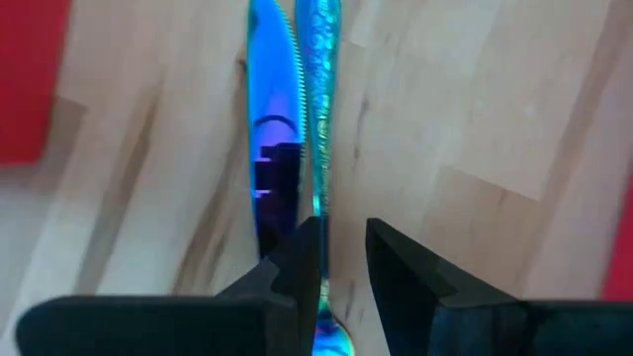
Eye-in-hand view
<question>What's the z-distance of the slim handle at [321, 202] from the camera in metres? Round it.</question>
<answer>0.12</answer>
<question>Estimate depth: the serrated knife at [269, 139]. Use metres. Round it.</question>
<answer>0.11</answer>
<question>Which of the two, the spot at pixel [79, 321] or the spot at pixel [404, 309], is further from the camera?</question>
<answer>spot at pixel [404, 309]</answer>
<question>Could you tell me how far apart the slim handle at [321, 202] and the spot at pixel [344, 116] really are in metres? Round it.</question>
<answer>0.03</answer>
<question>Depth estimate for the spot at pixel [344, 116], please. Use metres. Round it.</question>
<answer>0.12</answer>
<question>I want the depth gap: how far behind the spot at pixel [408, 339] is the spot at pixel [208, 202] in metres? Round it.</question>
<answer>0.05</answer>
<question>Looking at this photo, what's the depth of the spot at pixel [607, 151] in metres? Round it.</question>
<answer>0.13</answer>
<question>Less than 0.063 metres from the camera: is that where the spot at pixel [406, 223] is? (Y/N)</question>
<answer>N.</answer>
